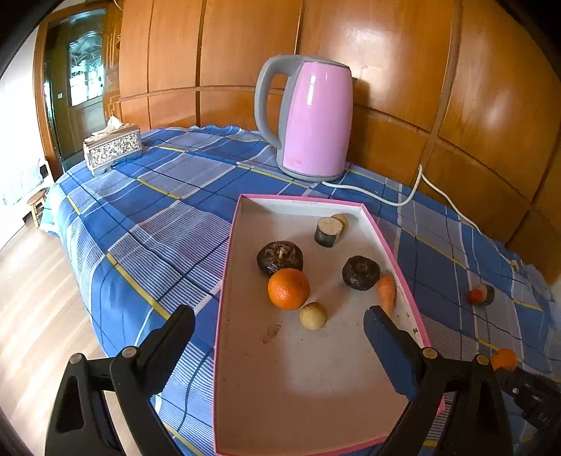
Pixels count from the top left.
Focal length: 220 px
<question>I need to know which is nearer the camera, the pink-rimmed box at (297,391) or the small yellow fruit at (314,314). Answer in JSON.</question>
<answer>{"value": "pink-rimmed box"}</answer>
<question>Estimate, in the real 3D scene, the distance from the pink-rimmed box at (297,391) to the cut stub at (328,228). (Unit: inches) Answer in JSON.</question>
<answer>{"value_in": 7.4}</answer>
